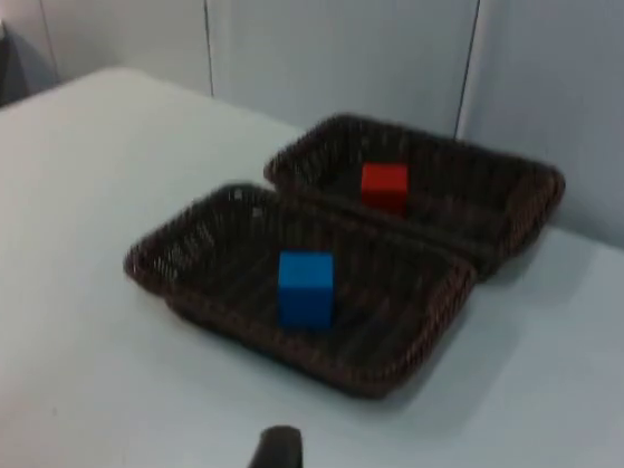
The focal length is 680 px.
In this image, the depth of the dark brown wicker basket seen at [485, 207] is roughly 77.9 centimetres.
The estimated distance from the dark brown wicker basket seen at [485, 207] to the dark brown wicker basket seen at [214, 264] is 31.8 centimetres.
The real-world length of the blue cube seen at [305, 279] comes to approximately 6.9 centimetres.
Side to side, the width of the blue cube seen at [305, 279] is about 4.8 centimetres.
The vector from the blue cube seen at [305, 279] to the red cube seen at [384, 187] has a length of 17.5 centimetres.
